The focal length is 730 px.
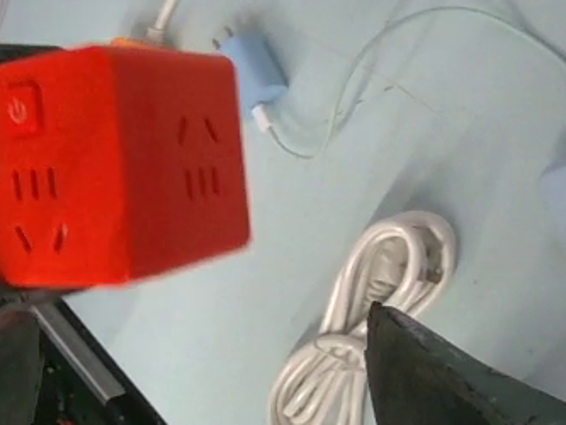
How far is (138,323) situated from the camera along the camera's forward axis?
0.57 metres

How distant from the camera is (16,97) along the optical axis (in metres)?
0.18

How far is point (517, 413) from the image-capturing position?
0.295 ft

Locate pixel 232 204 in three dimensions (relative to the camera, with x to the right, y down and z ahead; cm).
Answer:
(-1.4, -0.2, 19.6)

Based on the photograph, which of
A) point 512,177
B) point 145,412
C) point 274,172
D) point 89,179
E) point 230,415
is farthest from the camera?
point 145,412

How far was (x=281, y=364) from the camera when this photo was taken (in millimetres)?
491

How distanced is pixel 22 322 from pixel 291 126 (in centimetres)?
35.8

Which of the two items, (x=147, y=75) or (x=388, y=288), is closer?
(x=147, y=75)

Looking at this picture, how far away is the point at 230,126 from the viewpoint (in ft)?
0.64

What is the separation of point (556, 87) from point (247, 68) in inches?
7.01

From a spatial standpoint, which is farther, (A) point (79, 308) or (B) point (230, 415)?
(A) point (79, 308)

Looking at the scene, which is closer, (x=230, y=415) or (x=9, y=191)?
(x=9, y=191)

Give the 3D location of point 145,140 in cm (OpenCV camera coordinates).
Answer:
(-3.4, -1.8, 17.6)

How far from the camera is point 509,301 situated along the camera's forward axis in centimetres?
40.2

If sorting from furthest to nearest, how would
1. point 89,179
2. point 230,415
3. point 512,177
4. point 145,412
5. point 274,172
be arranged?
1. point 145,412
2. point 230,415
3. point 274,172
4. point 512,177
5. point 89,179

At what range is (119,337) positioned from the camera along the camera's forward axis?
0.58 m

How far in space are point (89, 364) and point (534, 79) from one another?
16.22 inches

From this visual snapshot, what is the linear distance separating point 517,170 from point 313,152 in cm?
12.5

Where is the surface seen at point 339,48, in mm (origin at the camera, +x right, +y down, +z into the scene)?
(32, -98, 449)

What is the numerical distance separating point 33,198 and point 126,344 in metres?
0.41

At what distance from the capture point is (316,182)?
465 mm

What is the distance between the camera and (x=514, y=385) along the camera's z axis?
100mm

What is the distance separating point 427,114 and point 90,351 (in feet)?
1.16
